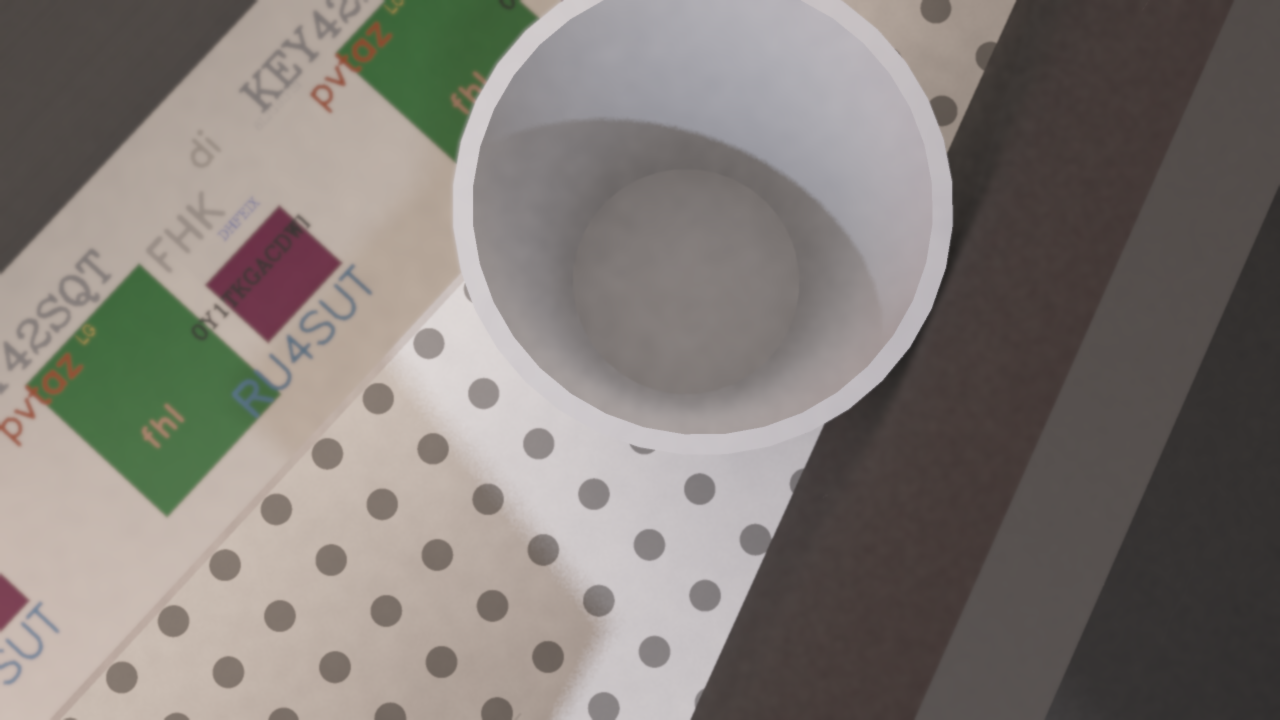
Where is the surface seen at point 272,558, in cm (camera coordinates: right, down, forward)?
(-7.6, 4.1, 37.0)

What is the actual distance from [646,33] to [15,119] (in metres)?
0.67

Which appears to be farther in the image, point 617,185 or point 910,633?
point 617,185

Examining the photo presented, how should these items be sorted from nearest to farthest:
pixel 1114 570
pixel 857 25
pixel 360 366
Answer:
pixel 857 25, pixel 1114 570, pixel 360 366

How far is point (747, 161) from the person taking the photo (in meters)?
0.36

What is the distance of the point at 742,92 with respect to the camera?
1.049 ft

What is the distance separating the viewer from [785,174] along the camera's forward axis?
0.35 m

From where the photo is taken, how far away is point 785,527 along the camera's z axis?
1.151 feet

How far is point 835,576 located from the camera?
9.55 inches

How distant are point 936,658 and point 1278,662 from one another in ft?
0.79

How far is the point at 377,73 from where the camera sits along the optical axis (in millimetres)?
1021

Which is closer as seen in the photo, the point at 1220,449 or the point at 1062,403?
the point at 1062,403

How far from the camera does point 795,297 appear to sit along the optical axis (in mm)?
369

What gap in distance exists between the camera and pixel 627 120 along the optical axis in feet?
1.09

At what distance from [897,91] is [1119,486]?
131mm

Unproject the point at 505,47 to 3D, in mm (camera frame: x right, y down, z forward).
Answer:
(-76, -178, 1022)

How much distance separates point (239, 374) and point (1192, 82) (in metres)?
0.90
